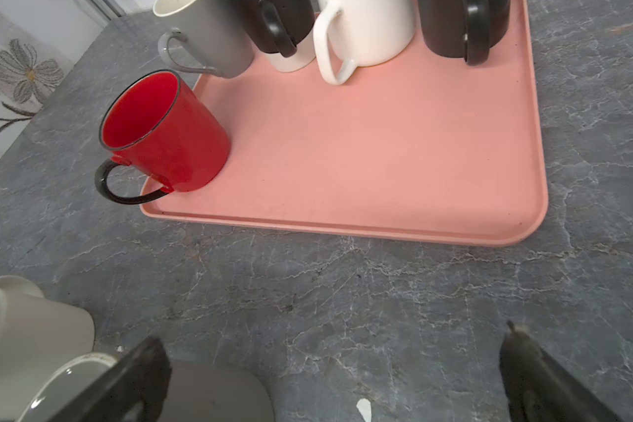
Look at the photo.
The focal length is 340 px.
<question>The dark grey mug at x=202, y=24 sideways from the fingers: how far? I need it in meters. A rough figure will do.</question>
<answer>left: 0.14</answer>
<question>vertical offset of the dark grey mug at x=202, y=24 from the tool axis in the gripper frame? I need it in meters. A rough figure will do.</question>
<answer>up: 0.05</answer>
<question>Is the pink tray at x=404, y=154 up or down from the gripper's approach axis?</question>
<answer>down</answer>
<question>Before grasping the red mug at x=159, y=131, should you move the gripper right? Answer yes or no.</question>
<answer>No.</answer>
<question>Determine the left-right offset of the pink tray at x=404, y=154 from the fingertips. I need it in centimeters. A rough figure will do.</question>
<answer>right: 6</answer>
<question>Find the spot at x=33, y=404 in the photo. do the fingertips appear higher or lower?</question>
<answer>Higher.</answer>
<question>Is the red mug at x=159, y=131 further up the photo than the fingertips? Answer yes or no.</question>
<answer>Yes.</answer>
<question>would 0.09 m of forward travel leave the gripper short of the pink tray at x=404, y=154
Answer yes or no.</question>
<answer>Yes.</answer>
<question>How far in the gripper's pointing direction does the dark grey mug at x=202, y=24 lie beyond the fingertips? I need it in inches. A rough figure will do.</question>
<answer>13</answer>
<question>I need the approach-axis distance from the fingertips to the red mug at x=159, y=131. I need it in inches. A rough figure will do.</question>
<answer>8</answer>
